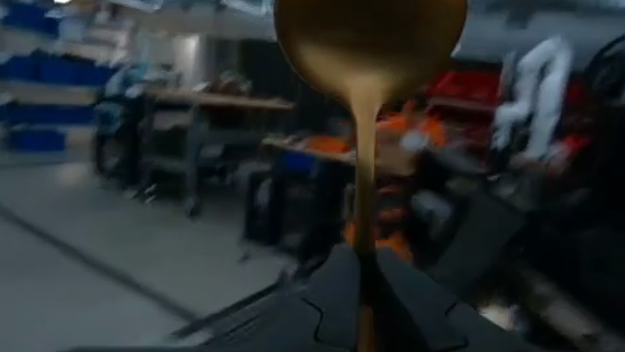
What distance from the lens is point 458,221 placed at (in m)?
0.174

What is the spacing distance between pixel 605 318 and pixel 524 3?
16.154 feet

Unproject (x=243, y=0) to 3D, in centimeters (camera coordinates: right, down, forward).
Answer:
(-83.4, -213.3, 533.1)

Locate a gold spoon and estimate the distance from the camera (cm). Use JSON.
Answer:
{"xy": [366, 36], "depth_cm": 10.8}

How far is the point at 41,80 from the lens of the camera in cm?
516.4

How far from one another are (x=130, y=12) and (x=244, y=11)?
143.8cm

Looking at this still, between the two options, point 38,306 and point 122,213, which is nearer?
point 38,306

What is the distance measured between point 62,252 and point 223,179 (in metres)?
2.114

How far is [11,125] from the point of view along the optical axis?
16.132ft

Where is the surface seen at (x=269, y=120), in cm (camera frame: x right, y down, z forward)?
(-41.9, -54.9, 429.3)

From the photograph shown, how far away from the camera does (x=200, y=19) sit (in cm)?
542.1

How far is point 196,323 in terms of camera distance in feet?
6.833

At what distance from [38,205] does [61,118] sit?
7.528 ft

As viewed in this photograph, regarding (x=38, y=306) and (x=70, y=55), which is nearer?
(x=38, y=306)

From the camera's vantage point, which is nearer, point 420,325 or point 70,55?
point 420,325

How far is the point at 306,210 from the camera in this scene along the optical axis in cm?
298.1

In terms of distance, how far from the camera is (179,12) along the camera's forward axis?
17.858 ft

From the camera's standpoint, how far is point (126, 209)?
141.60 inches
